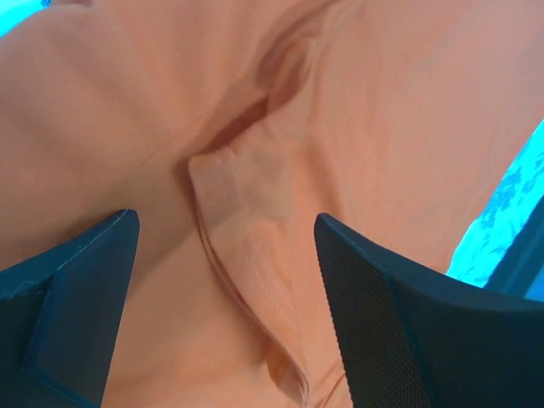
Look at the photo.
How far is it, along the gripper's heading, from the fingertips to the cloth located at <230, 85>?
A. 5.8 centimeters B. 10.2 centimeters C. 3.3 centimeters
A

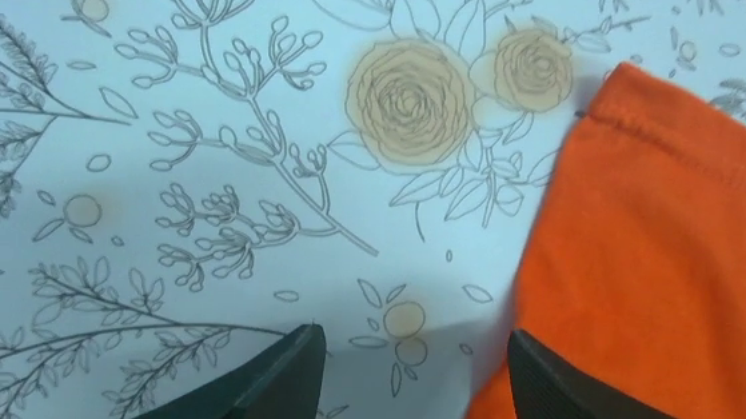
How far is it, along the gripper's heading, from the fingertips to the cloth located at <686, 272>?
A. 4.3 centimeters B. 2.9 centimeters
B

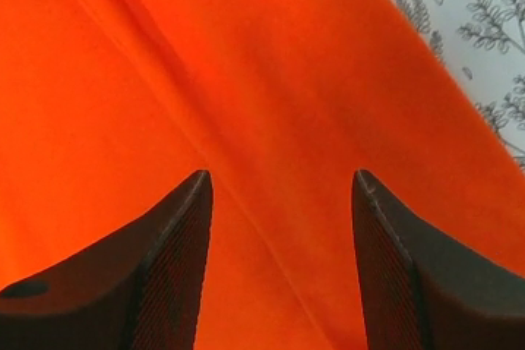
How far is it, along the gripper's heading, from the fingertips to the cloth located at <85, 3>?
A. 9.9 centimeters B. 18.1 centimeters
A

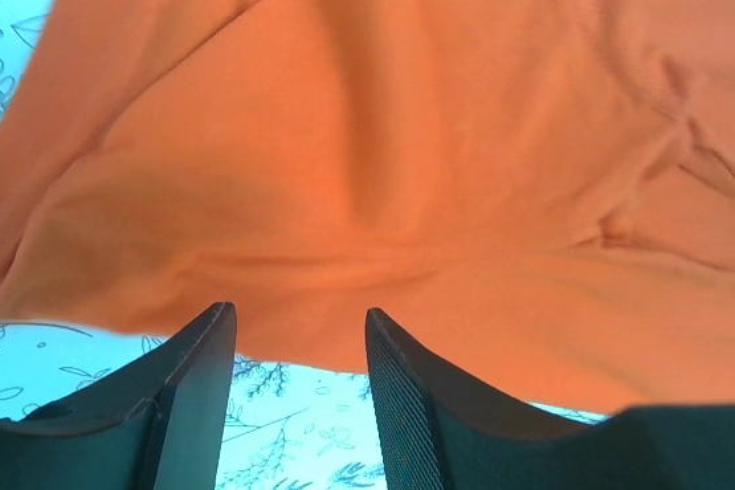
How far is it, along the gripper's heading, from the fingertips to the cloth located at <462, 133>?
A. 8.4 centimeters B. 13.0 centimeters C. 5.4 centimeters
A

